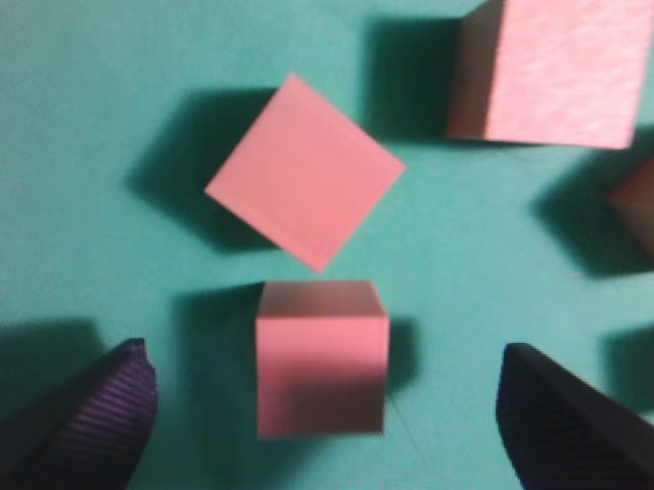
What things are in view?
Pinkish-red cubes, a green surface, dark gripper fingers
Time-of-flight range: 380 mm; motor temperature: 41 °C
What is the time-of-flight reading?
The time-of-flight range reads 380 mm.
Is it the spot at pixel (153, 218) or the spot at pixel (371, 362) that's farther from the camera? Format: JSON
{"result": "spot at pixel (153, 218)"}
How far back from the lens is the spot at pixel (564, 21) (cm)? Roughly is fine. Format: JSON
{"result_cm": 10}
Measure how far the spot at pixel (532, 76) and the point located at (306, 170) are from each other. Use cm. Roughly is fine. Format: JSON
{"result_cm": 5}
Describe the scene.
Several pinkish-red cubes sit scattered on a green surface, casting dark shadows. Two dark gripper fingers reach in from the bottom corners, with one cube between them. Another cube, turned at an angle, lies just beyond it.
